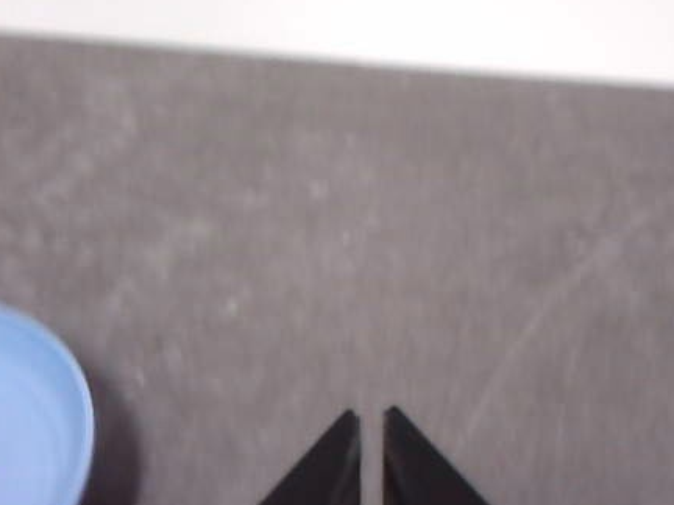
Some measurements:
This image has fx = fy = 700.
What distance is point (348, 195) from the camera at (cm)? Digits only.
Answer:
46.9
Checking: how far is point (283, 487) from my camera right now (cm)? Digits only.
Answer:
9.3
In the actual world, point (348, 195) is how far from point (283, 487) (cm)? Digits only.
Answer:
38.2
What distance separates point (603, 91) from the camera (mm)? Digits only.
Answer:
688
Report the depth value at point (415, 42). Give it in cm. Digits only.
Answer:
69.4
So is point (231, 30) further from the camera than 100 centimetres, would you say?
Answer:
no
